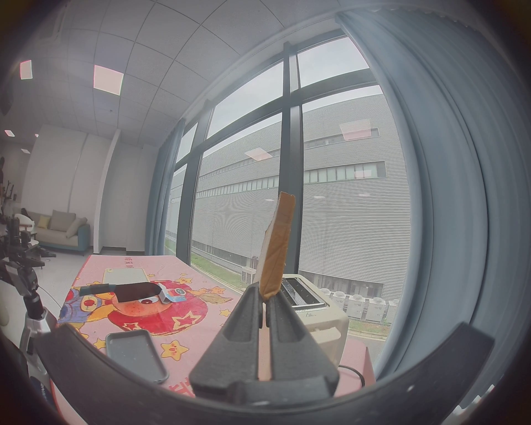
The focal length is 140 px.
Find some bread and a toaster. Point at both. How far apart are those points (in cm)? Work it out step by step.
Bread: at (276, 243), depth ≈ 8.5 cm
Toaster: at (312, 310), depth ≈ 18.0 cm
Gap in the image plane ≈ 14.1 cm
Depth gap = 18.0 - 8.5 = 9.5 cm
Distance = √(gap in the image plane² + depth gap²) = √(14.1² + 9.5²) = 17.0 cm
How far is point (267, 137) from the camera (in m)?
0.99
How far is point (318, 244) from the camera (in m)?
0.68
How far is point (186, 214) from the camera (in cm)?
167.3
